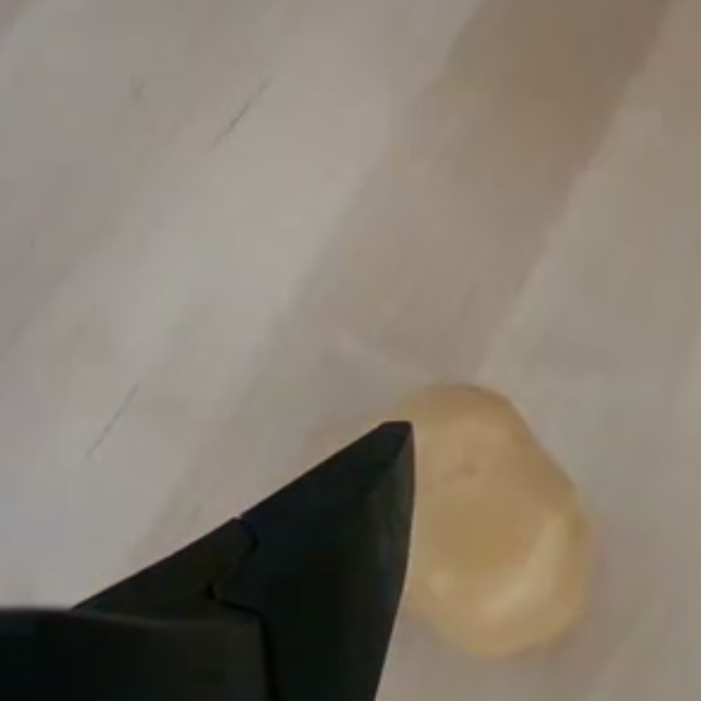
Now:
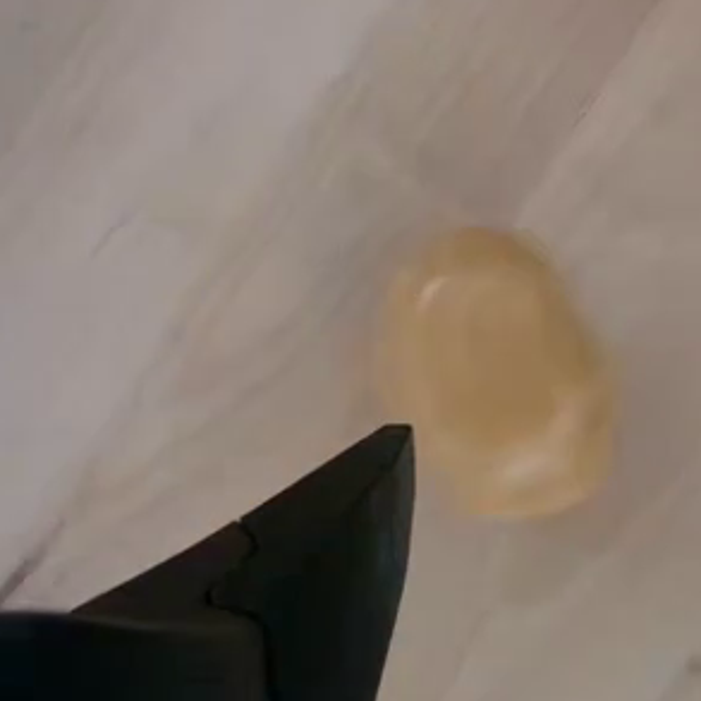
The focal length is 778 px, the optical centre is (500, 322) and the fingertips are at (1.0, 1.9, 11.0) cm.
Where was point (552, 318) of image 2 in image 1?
[525, 453]
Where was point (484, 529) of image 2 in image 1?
[478, 665]
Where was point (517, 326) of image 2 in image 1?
[496, 463]
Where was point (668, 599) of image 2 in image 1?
out of view
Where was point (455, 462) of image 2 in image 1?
[447, 598]
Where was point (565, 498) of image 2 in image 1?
[553, 626]
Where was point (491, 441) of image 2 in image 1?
[480, 571]
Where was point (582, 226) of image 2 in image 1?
[534, 380]
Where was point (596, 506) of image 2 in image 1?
[582, 636]
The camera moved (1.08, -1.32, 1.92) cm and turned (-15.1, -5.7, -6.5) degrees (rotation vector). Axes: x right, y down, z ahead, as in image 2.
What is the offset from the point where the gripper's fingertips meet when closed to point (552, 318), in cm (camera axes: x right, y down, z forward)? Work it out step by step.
Match in image 1: (525, 453)
Lens distortion: small
Corrected for the turn = (525, 453) rotated by (15.1, 5.7, 6.5) degrees = (599, 253)
Shift in y = 253 − 318 = -65 px
Pixels from centre = 253 − 322 = -69 px
Depth = (focal length × move down − pixels from centre × move ahead) / shift = (778 × (-1.32) − (-69) × 1.92) / (-65) = (-1026.96 − (-132.48)) / (-65) = -894.48 / (-65) = 13.8 cm
Right of the camera = (x − centre x) × depth / focal length = (552 − 500) × 13.8 / 778 = 0.9 cm
Down from the camera = (y − centre y) × depth / focal length = (318 − 322) × 13.8 / 778 = -0.1 cm
Offset = (right, down, depth) − fingertips = (0.9, -0.1, 13.8) − (1.0, 1.9, 11.0) = (-0.1, -2.0, 2.8) cm
Is that point where the fingertips would close? no
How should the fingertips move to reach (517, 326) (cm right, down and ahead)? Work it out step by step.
Match in image 1: (496, 463)
Lens distortion: small
Corrected for the turn = (496, 463) rotated by (15.1, 5.7, 6.5) degrees = (569, 260)
Shift in y = 260 − 326 = -66 px
Pixels from centre = 260 − 322 = -62 px
Depth = (focal length × move down − pixels from centre × move ahead) / shift = (778 × (-1.32) − (-62) × 1.92) / (-66) = (-1026.96 − (-119.04)) / (-66) = -907.92 / (-66) = 13.8 cm
Right of the camera = (x − centre x) × depth / focal length = (517 − 500) × 13.8 / 778 = 0.3 cm
Down from the camera = (y − centre y) × depth / focal length = (326 − 322) × 13.8 / 778 = 0.1 cm
Offset = (right, down, depth) − fingertips = (0.3, 0.1, 13.8) − (1.0, 1.9, 11.0) = (-0.7, -1.8, 2.8) cm
Is that point where the fingertips would close? no
